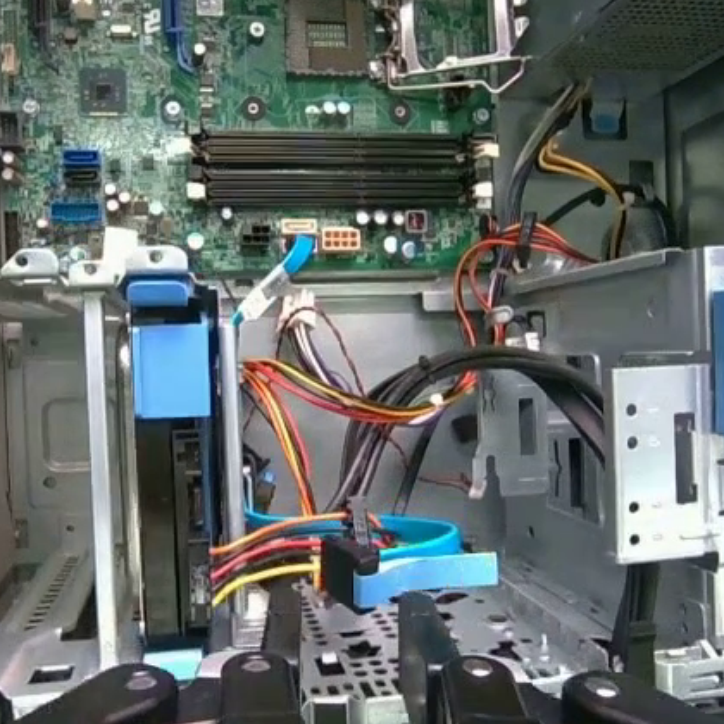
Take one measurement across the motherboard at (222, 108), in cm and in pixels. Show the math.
Physical size ≈ 24.9 cm
Edges: (0, 108), (492, 108)
Size in pixels = 492 − 0 = 492 px
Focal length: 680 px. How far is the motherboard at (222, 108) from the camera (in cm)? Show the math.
Depth = focal length × physical size ÷ size in pixels = 680 × 24.9 ÷ 492 = 34.4 cm
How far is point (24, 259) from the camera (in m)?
0.19
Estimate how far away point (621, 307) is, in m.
0.26
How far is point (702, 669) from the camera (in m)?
0.21
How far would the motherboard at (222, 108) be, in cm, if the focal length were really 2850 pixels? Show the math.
Depth = focal length × physical size ÷ size in pixels = 2850 × 24.9 ÷ 492 = 144.2 cm
